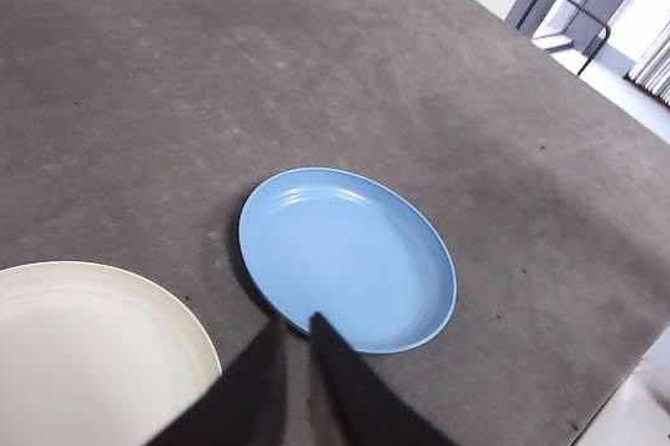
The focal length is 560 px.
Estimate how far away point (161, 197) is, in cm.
49.5
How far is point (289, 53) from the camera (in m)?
0.741
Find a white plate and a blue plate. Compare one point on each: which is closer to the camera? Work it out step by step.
White plate: pixel (41, 371), depth ≈ 36.2 cm
Blue plate: pixel (335, 245), depth ≈ 51.3 cm
Compare the depths: 36.2 < 51.3
Closer: white plate
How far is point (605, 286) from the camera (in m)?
0.603
